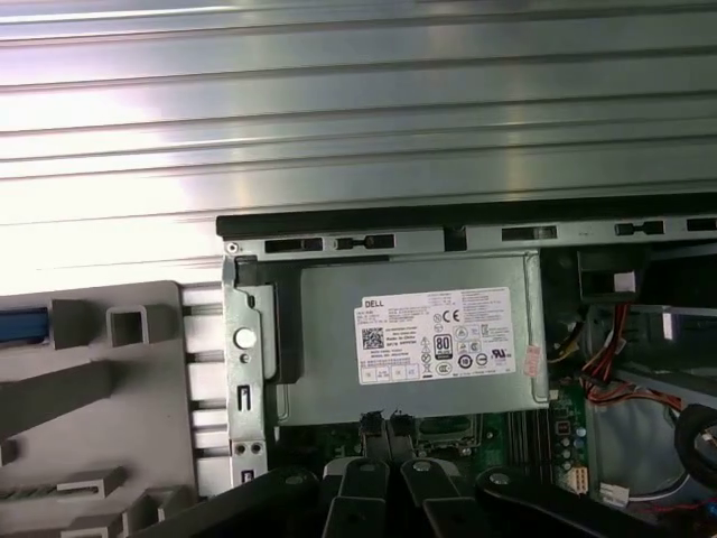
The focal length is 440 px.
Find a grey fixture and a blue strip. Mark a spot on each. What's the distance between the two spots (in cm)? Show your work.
Grey fixture: at (113, 392), depth ≈ 35.9 cm
Blue strip: at (20, 325), depth ≈ 29.9 cm
Offset in the image plane ≈ 6.9 cm
Depth offset = 35.9 − 29.9 = 6.0 cm
Distance = √(offset in the image plane² + depth offset²) = √(6.9² + 6.0²) = 9.1 cm
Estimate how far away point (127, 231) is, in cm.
37.0
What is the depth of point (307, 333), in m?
0.215
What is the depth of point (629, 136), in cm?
38.2
